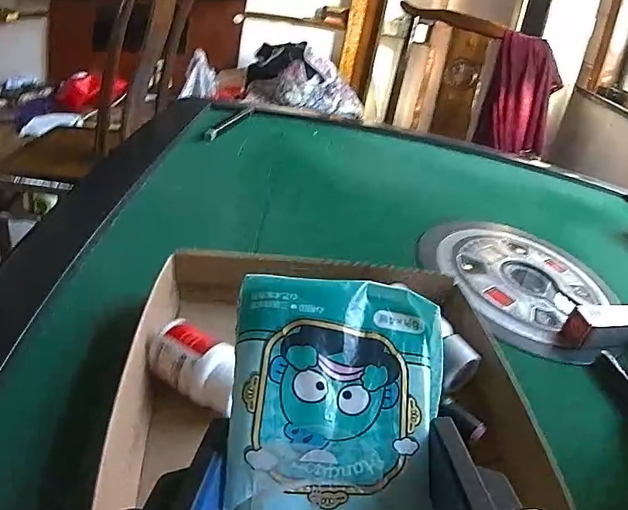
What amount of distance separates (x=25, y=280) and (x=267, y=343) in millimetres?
290

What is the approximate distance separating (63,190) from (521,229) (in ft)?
3.405

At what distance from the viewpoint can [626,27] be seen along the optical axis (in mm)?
1706

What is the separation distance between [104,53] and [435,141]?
2112 mm

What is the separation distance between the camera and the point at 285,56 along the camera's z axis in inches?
74.96

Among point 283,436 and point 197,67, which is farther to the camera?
point 197,67

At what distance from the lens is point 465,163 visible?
0.722 meters

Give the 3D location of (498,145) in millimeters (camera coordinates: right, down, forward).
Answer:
(559, -346, 1358)

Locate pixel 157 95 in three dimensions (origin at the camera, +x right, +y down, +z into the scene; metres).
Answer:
(-0.455, -0.473, 1.284)

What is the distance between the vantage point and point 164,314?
281 mm

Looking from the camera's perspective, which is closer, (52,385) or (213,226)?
(52,385)

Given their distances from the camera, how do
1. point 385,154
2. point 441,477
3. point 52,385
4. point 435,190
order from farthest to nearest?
point 385,154 → point 435,190 → point 52,385 → point 441,477

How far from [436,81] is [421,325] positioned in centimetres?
153.2

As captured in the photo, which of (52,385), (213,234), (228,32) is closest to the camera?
(52,385)

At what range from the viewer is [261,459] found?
0.094m

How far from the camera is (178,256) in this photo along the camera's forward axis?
0.307 metres

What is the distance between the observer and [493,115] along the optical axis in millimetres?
1351

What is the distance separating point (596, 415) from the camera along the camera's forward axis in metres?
0.288

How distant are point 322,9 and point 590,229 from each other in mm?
1960

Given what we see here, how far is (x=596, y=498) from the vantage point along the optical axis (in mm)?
226

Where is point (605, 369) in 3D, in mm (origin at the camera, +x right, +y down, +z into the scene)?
(243, 91, 334)

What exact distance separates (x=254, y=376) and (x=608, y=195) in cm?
89.8

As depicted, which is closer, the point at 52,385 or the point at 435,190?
the point at 52,385
